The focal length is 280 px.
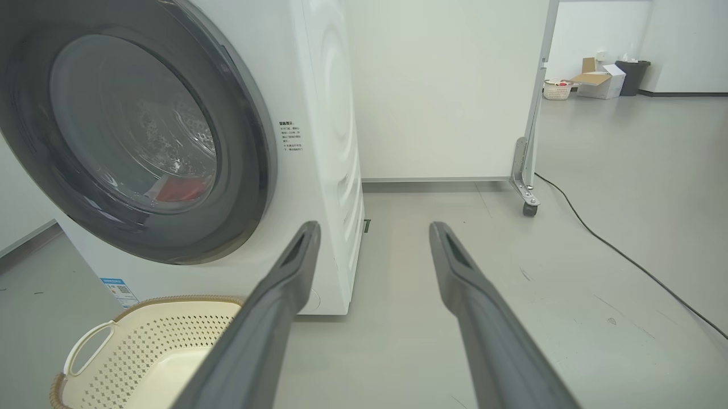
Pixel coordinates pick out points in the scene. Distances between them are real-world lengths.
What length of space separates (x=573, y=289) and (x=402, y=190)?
70.1 centimetres

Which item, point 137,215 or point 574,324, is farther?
point 574,324

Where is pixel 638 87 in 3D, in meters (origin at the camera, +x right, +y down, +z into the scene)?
(2.265, -1.151, 2.211)

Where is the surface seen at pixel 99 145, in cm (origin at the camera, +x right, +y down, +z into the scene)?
(-48.8, -14.9, 49.3)

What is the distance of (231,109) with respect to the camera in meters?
0.368

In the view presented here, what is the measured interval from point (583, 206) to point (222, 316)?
1.202 metres

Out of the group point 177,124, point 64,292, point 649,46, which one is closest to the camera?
point 177,124

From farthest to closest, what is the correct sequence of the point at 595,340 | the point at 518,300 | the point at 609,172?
the point at 609,172 > the point at 518,300 > the point at 595,340

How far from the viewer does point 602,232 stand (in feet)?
2.897

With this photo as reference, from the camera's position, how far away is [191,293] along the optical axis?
0.629m

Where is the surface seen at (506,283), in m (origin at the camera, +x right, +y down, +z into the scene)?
(0.372, 0.150, 0.737)

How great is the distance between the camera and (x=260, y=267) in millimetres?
569

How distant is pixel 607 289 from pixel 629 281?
0.081 m

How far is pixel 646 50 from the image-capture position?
6.962 ft

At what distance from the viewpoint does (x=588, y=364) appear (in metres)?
0.536

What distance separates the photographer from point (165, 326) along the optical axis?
1.892 ft

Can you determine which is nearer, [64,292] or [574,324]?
[574,324]

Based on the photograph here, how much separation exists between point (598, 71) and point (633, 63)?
0.270 m

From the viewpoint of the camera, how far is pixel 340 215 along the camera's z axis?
58.2 cm

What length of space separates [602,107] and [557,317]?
2.333m

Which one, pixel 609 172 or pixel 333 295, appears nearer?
pixel 333 295

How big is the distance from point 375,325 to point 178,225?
45.1 centimetres

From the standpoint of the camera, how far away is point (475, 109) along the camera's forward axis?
0.935 meters
